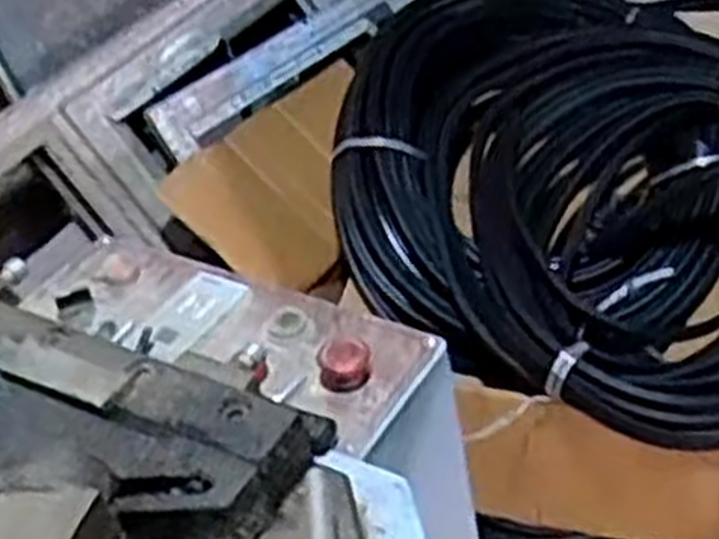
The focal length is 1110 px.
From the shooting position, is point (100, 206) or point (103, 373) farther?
point (100, 206)

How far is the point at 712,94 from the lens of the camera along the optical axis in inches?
60.58

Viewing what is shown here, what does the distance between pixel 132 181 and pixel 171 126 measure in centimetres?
10.8

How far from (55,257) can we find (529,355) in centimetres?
93.4

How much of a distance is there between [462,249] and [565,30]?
16.06 inches

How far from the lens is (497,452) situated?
1.564 meters

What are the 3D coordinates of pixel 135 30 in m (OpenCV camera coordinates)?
(-0.357, -0.383, 1.809)

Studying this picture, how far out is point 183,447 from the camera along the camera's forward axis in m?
0.687

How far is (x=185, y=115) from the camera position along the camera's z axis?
173.8 centimetres

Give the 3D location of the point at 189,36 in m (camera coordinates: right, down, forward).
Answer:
(-0.278, -0.384, 1.853)

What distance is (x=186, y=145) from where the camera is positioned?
174.9cm

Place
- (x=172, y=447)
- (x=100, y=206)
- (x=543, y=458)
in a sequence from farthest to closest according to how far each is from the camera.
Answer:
(x=100, y=206) → (x=543, y=458) → (x=172, y=447)

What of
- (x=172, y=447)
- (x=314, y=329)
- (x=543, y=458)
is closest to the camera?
(x=172, y=447)

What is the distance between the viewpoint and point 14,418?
2.396 feet

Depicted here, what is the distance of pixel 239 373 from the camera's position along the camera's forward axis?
0.739 meters

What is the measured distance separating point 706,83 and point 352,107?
0.508 m

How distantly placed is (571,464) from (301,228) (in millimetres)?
558

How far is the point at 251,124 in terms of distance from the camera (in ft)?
5.945

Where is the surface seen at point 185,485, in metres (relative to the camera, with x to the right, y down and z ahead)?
(-0.101, 0.126, 0.668)

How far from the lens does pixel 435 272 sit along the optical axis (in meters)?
1.513

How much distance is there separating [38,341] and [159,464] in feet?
0.494

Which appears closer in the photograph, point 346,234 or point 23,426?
point 23,426

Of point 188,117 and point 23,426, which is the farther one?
point 188,117
